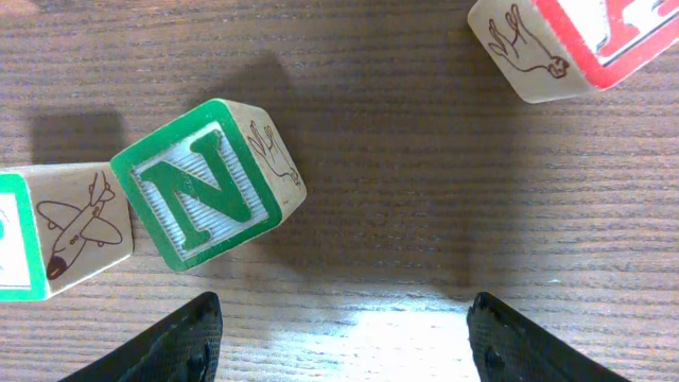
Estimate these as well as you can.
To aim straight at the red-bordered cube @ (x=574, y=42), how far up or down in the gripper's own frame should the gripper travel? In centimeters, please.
Up 6.9 cm.
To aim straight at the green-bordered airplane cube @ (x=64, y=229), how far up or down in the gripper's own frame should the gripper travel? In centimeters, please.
Up 2.8 cm.
